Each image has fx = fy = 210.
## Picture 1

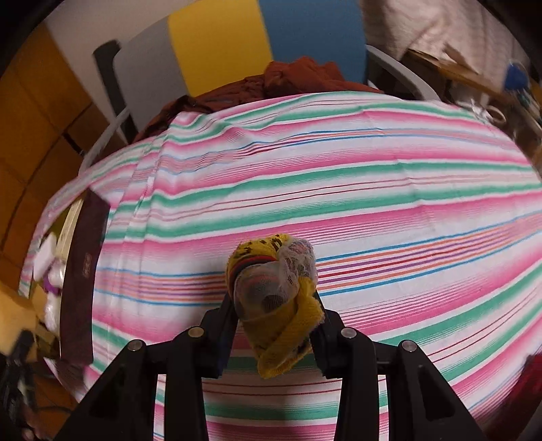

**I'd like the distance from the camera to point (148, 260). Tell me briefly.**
About 20.4 cm.

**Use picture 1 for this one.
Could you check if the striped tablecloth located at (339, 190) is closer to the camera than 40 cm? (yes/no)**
yes

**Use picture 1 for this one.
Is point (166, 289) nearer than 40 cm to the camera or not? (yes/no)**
yes

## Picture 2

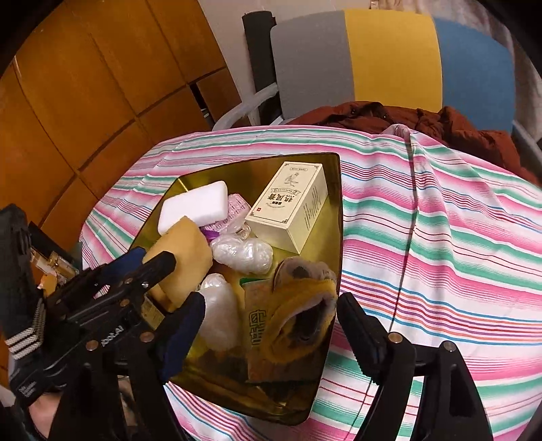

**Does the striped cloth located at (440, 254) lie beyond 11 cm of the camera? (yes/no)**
yes

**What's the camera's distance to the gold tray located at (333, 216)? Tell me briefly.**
I'd estimate 23.9 cm.

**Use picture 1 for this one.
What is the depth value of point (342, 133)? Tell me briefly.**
Roughly 23.5 cm.

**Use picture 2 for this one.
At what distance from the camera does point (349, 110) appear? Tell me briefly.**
Around 49.2 cm.

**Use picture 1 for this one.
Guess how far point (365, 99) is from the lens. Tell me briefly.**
Looks like 25.5 cm.

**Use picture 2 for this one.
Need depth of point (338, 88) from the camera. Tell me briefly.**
I'd estimate 66.8 cm.

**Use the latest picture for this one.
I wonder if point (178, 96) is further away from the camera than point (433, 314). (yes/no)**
yes

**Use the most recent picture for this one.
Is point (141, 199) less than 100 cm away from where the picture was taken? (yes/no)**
yes

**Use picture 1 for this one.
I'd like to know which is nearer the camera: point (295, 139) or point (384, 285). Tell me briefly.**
The closer one is point (384, 285).

